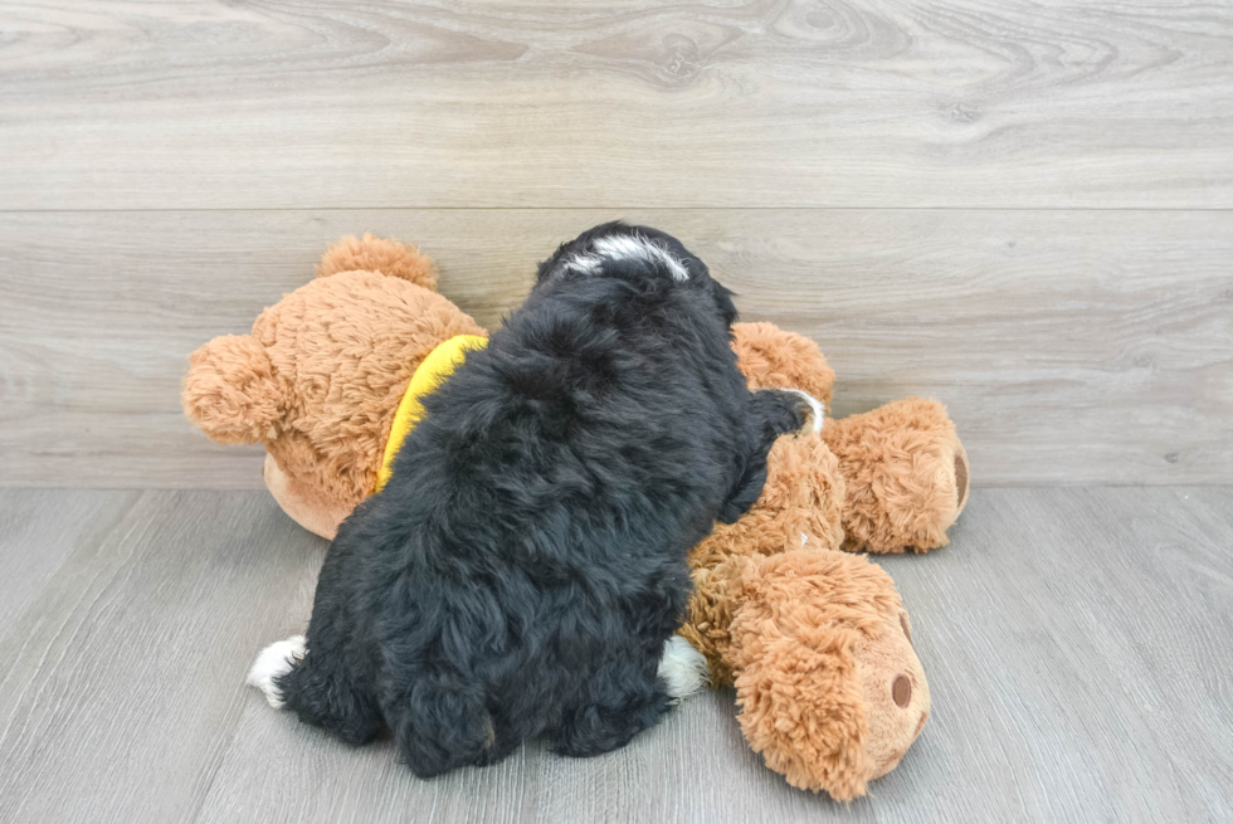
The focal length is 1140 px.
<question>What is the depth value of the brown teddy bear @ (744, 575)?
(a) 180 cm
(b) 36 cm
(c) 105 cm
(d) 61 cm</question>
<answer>d</answer>
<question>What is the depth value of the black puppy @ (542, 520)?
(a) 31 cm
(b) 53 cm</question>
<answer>b</answer>
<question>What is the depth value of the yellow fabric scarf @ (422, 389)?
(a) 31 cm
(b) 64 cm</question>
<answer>b</answer>
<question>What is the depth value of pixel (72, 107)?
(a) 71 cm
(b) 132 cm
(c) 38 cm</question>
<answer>a</answer>
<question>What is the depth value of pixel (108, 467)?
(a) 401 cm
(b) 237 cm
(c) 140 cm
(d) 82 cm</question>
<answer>d</answer>
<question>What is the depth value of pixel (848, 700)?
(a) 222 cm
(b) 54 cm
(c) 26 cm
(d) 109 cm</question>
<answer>b</answer>
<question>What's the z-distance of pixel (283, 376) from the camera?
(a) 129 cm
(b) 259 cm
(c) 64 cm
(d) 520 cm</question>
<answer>c</answer>
